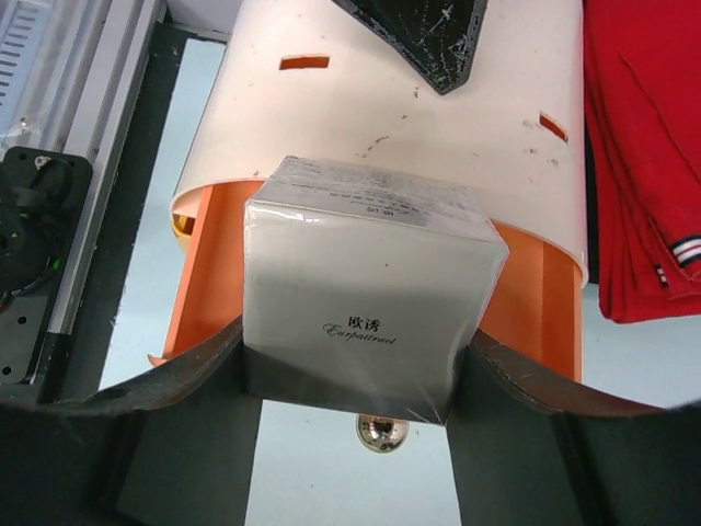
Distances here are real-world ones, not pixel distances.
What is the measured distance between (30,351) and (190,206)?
24.2 cm

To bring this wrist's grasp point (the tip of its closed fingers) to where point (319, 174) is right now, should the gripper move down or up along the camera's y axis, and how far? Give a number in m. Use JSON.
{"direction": "up", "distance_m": 0.044}

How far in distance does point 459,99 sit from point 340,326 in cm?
12.6

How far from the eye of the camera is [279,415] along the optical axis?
1.213 ft

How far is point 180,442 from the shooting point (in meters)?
0.071

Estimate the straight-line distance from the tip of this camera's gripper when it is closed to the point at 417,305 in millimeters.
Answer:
52

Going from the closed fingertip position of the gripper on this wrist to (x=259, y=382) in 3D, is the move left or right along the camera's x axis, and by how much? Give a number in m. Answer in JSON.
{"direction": "left", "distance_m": 0.025}

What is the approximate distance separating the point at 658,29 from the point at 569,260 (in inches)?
10.72

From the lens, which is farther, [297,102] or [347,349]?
[297,102]

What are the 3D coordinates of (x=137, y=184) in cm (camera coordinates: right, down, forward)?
(-20.6, -7.7, 40.2)

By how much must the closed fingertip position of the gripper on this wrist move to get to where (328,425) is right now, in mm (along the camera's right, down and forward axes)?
(-23, 123, 224)

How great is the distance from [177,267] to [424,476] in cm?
28.7

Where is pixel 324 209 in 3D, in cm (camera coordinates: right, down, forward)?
(-0.7, -1.2, 9.2)

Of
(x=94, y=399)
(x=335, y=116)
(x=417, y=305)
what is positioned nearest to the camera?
(x=94, y=399)

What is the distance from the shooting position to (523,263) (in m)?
0.233

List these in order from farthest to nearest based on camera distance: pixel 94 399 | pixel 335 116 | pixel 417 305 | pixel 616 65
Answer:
pixel 616 65
pixel 335 116
pixel 417 305
pixel 94 399

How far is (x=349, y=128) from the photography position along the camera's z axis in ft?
0.561

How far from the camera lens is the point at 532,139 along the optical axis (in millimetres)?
190

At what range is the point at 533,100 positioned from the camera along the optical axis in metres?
0.197

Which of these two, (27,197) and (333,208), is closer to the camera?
(333,208)

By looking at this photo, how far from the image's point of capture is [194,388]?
0.079m

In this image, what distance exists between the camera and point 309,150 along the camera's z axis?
0.168 metres

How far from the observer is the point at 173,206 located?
8.33 inches

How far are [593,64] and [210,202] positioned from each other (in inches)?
13.34

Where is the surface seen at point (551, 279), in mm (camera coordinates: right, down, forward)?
(104, 7, 227)

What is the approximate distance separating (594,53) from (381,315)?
14.43 inches

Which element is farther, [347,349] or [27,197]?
[27,197]
